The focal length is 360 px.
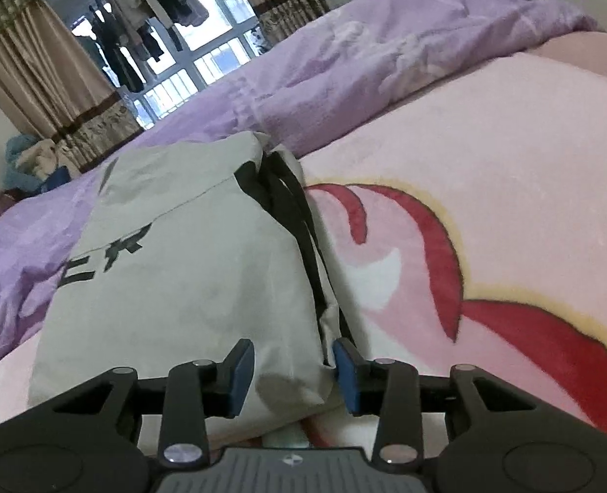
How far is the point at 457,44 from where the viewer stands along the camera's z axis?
1.266 feet

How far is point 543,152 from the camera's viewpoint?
0.739 feet

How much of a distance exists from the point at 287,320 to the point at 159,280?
0.387 feet

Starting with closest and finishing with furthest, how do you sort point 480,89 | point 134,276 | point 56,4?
point 134,276, point 480,89, point 56,4

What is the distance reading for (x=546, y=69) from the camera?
31.5 cm

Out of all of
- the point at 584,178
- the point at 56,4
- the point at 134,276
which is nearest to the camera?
the point at 584,178

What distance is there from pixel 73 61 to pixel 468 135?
253.6 cm

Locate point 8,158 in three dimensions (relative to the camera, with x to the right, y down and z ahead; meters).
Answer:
(-2.203, -0.694, 2.013)

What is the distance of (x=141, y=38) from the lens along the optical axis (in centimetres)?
262.3

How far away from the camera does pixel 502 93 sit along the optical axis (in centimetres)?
31.9

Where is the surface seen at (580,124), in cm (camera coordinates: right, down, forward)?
(22.9, -10.2, 22.4)

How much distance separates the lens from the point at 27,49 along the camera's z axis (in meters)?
1.689

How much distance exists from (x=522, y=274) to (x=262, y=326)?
143 millimetres

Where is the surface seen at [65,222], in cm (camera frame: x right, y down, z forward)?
(-49.4, -5.5, 64.2)

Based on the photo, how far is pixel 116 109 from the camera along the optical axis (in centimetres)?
203.9

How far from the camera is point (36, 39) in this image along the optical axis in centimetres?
168.0

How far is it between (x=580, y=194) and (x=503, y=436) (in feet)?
0.655

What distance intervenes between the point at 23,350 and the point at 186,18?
3255 millimetres

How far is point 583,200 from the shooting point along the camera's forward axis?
17.6 centimetres

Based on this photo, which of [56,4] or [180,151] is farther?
[56,4]

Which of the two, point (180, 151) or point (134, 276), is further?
point (180, 151)

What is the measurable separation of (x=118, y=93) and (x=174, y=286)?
7.747 ft

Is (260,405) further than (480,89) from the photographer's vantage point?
No
